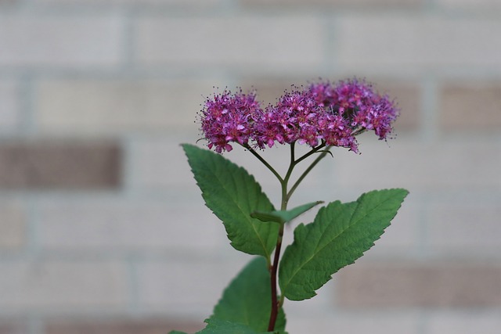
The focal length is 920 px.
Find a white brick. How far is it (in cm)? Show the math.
Position in the image: (232, 43)
Edge pixels: (135, 41), (322, 44)
Apparent size = sqrt((322 - 135)^2 + (44 - 41)^2) = 187 px
Real size: about 19.5 cm
Depth = focal length * real size / apparent size = 920 * 19.5 / 187 = 95.9 cm
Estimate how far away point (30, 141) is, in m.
0.970
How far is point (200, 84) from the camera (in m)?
0.963
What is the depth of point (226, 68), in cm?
96.5
